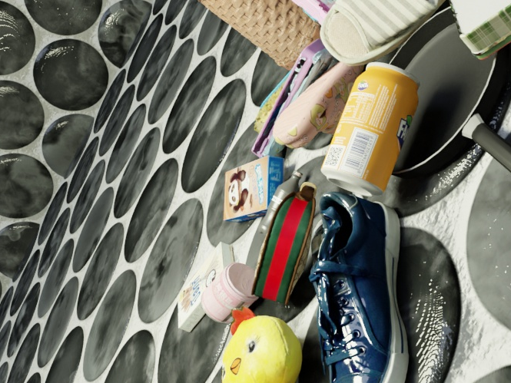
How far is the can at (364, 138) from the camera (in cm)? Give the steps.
Edge pixels: (396, 67), (348, 191)
Real size across the view ≈ 15.6 cm
Size in pixels = √((396 - 348)² + (191 - 67)²) = 133 px
Focal length ≈ 710 px
Distance from the camera = focal length · real size / size in pixels = 710 · 15.6 / 133 = 83.3 cm
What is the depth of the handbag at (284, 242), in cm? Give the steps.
Edge pixels: (306, 181), (270, 300)
Real size across the view ≈ 16.9 cm
Size in pixels = √((306 - 270)² + (300 - 181)²) = 124 px
Distance from the camera = focal length · real size / size in pixels = 710 · 16.9 / 124 = 96.8 cm
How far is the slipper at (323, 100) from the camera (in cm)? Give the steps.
Edge pixels: (279, 143), (362, 66)
Real size across the view ≈ 16.5 cm
Size in pixels = √((362 - 279)² + (143 - 66)²) = 113 px
Distance from the camera = focal length · real size / size in pixels = 710 · 16.5 / 113 = 103.7 cm
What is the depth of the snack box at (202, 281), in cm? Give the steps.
Edge pixels: (225, 243), (179, 328)
Real size across the view ≈ 16.7 cm
Size in pixels = √((225 - 179)² + (328 - 243)²) = 97 px
Distance from the camera = focal length · real size / size in pixels = 710 · 16.7 / 97 = 122.2 cm
